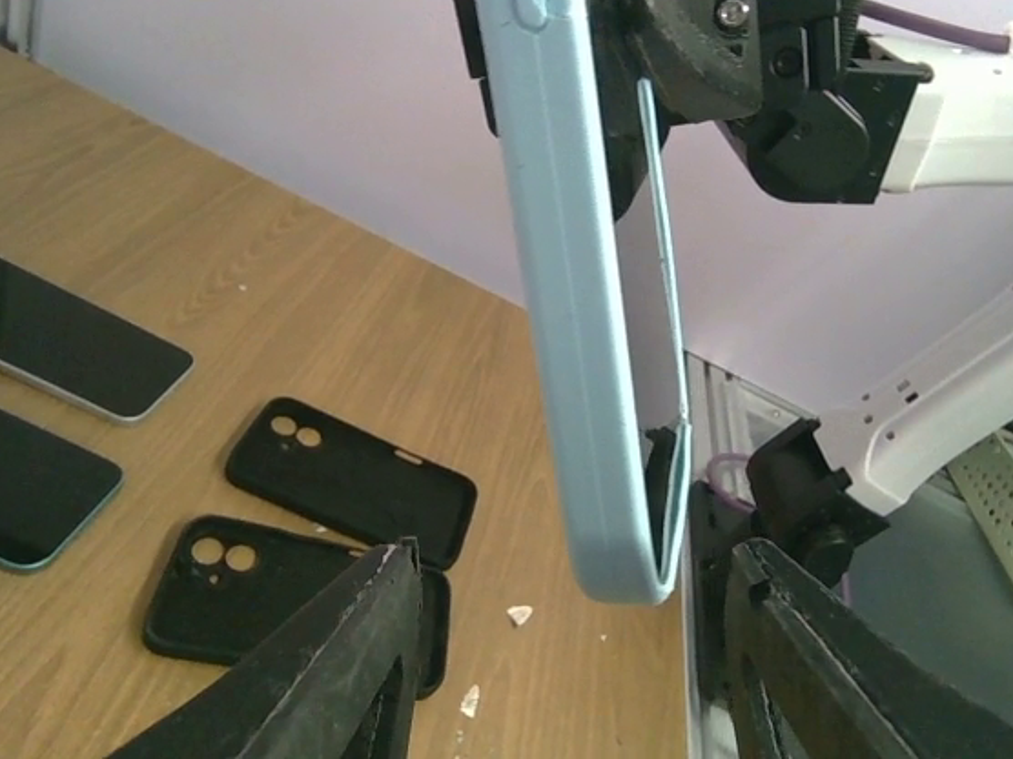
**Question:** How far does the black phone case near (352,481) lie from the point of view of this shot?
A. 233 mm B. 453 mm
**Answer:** B.

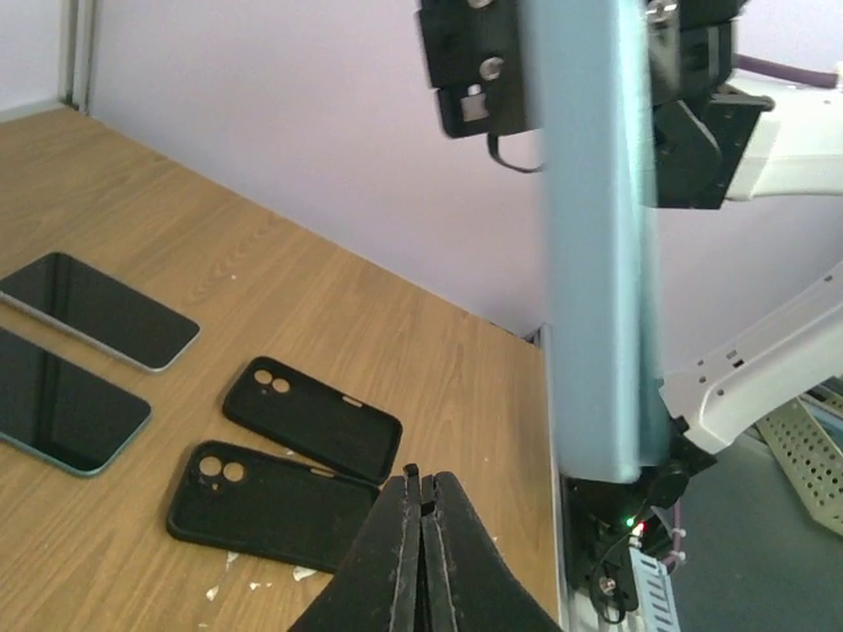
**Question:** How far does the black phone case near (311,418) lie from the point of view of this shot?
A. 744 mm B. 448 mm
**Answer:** B.

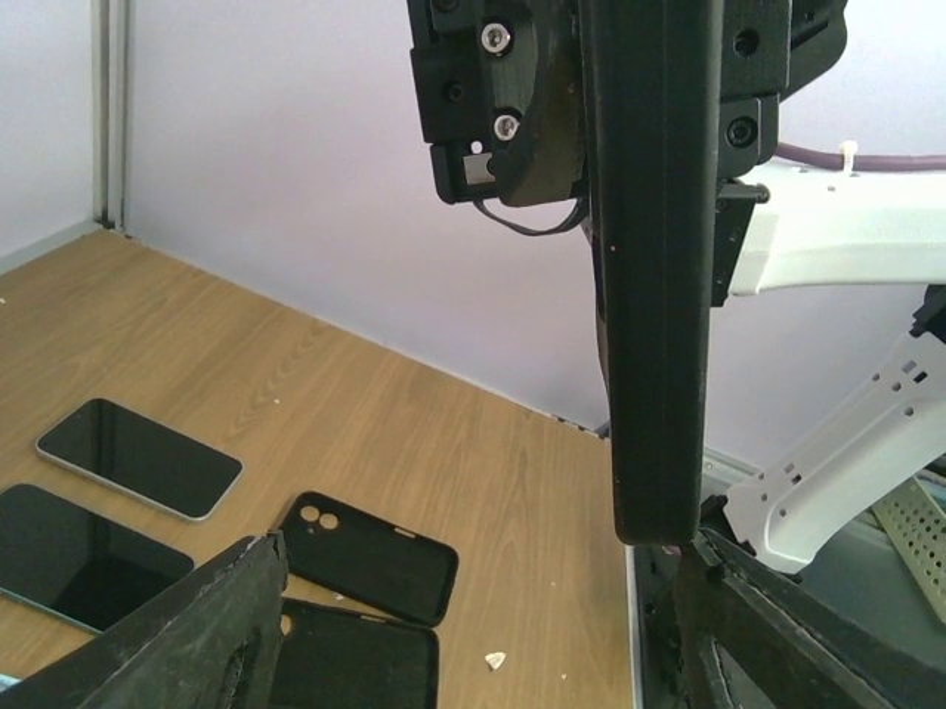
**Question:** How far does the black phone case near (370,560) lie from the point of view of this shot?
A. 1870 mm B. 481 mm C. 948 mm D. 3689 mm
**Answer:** B.

